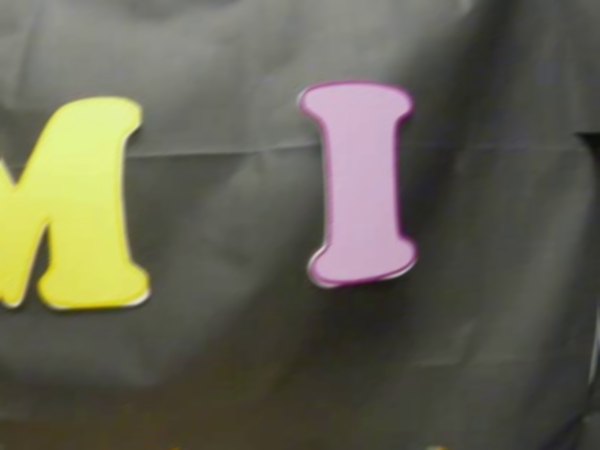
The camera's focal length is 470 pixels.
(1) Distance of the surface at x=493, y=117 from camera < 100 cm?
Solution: yes
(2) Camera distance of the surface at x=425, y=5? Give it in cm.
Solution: 81.2
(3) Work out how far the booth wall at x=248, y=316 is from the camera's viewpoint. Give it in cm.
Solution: 66.9
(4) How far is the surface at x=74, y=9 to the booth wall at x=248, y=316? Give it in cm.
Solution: 66.7
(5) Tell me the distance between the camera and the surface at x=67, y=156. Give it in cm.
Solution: 62.2
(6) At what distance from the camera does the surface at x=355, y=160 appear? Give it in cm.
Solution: 73.1
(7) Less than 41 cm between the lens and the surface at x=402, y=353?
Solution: no
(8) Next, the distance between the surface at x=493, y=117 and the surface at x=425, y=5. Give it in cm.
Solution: 29.1
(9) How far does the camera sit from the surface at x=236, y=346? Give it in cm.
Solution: 66.2
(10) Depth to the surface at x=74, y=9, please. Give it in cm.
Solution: 66.4
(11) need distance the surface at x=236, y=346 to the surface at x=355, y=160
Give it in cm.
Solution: 37.5
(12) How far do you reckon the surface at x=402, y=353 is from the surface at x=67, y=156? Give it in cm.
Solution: 63.8
